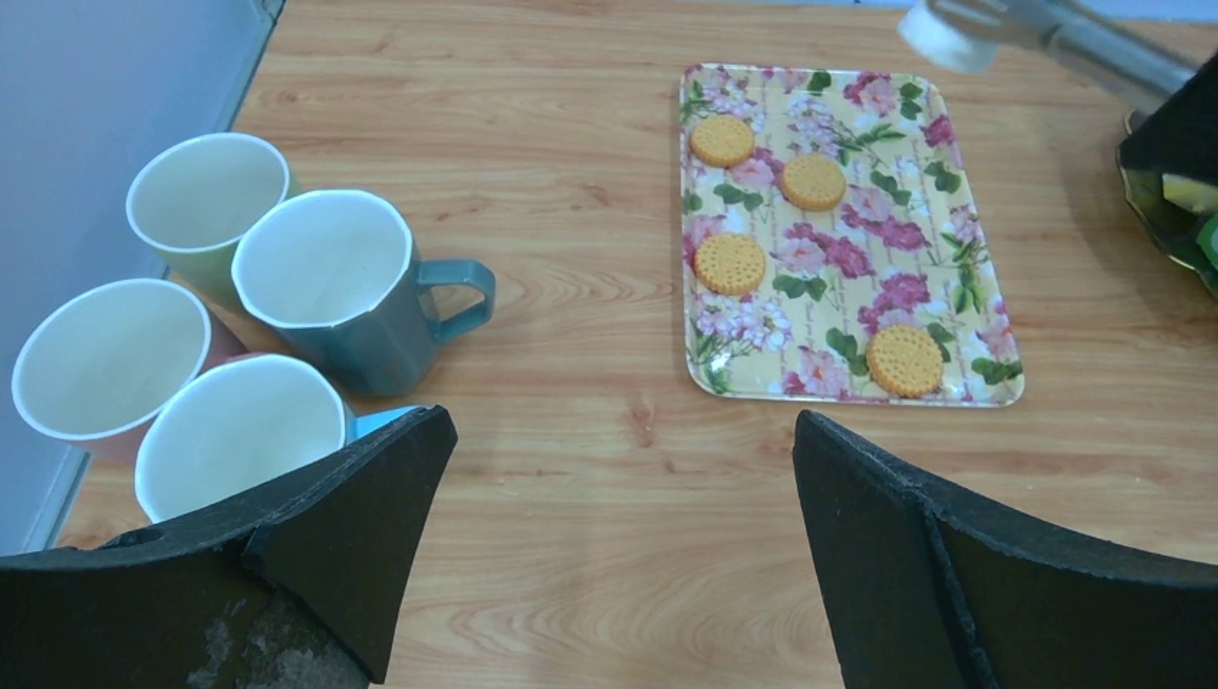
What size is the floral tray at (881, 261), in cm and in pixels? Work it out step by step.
True span ≈ 21.4 cm
Opposite edges: (682, 234), (983, 234)
Span in the image = 983 − 682 = 301 px
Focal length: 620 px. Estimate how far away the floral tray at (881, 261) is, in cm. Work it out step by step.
Depth = focal length × true span / span in the image = 620 × 21.4 / 301 = 44.1 cm
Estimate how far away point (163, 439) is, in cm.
25.5
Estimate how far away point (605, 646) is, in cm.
32.3
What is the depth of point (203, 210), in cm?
35.6
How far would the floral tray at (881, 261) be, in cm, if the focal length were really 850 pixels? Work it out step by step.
Depth = focal length × true span / span in the image = 850 × 21.4 / 301 = 60.4 cm
